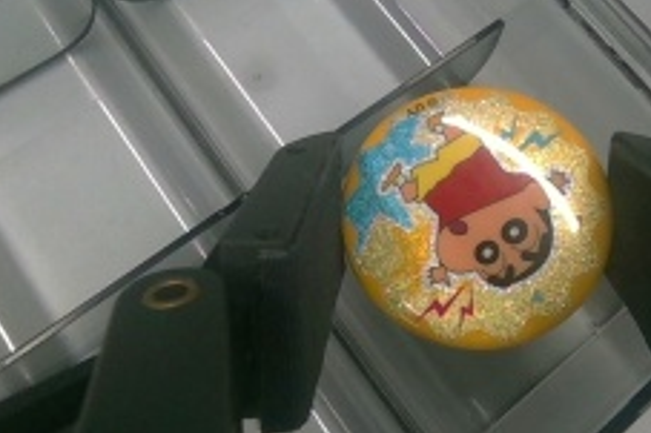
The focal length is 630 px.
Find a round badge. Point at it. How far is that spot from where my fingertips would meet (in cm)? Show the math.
Where the fingertips would meet: pixel (459, 176), depth ≈ 11.2 cm
Round badge: pixel (474, 190), depth ≈ 8.4 cm
Forward = object depth - fingertip depth = 8.4 - 11.2 = -2.8 cm
Right of the fingertips ≈ 0.0 cm
Down from the fingertips ≈ 0.0 cm
Distance = √(forward² + right² + down²) = √((-2.8)² + 0.0² + 0.0²) = 2.8 cm
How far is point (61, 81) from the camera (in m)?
0.134
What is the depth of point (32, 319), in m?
0.119
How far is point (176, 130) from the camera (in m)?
0.132
